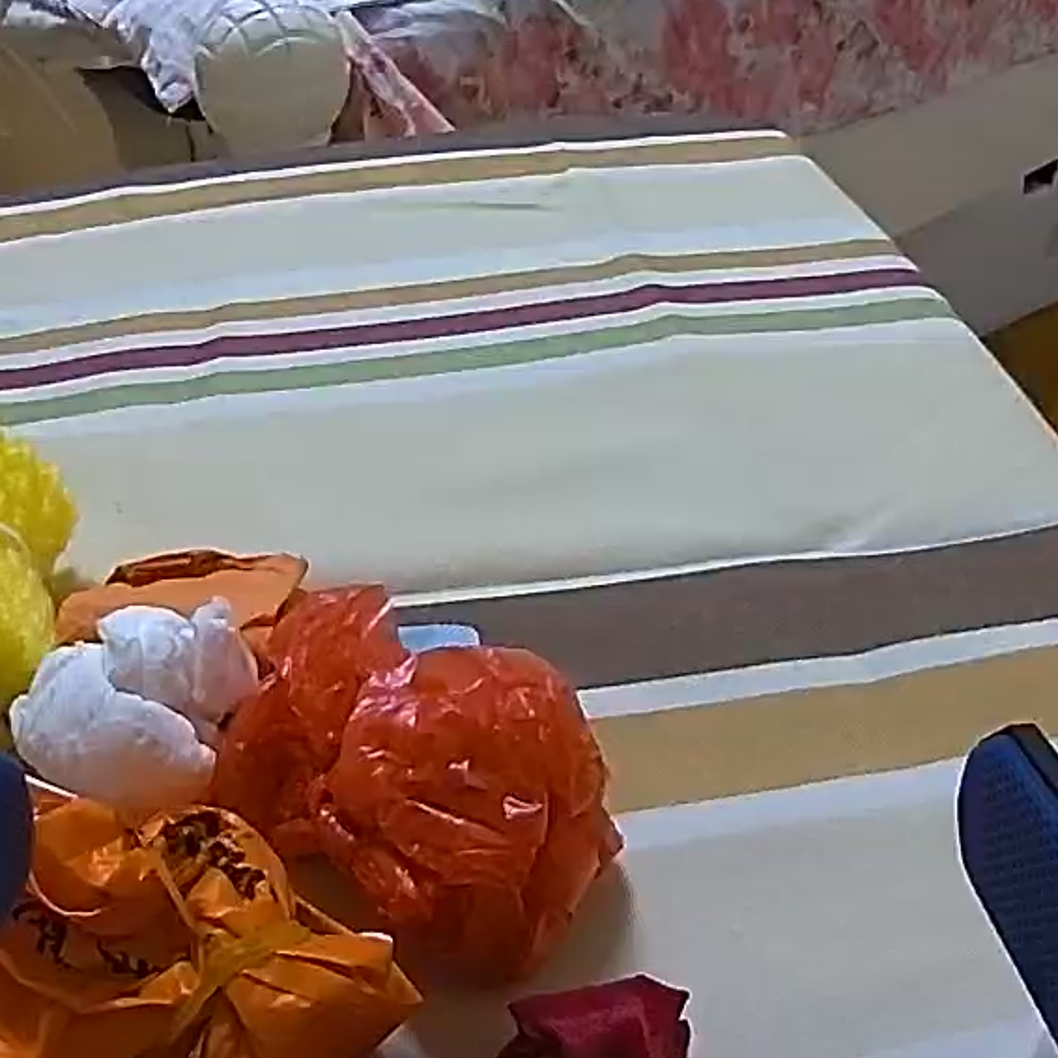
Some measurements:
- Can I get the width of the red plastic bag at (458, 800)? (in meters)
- 0.047 meters
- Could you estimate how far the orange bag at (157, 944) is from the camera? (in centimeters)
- 16.2 centimeters
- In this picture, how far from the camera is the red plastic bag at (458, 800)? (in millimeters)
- 168 millimeters
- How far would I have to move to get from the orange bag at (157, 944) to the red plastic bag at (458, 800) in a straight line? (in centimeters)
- 5.3 centimeters
